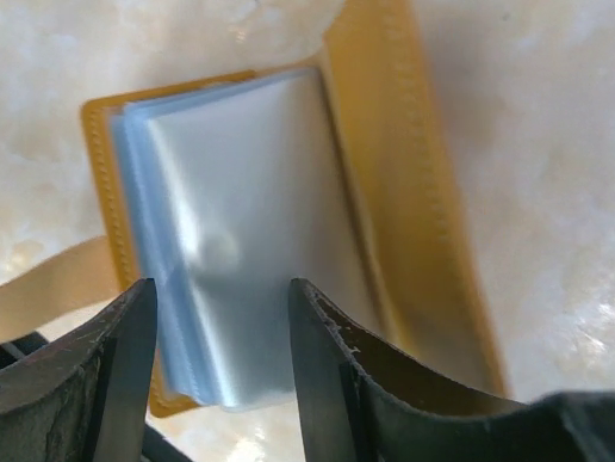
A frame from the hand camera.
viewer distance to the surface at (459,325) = 5.0 inches.
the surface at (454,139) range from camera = 6.4 inches.
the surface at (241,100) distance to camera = 5.9 inches.
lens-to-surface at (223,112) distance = 5.9 inches.
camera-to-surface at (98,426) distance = 3.0 inches.
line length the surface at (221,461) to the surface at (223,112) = 5.5 inches.
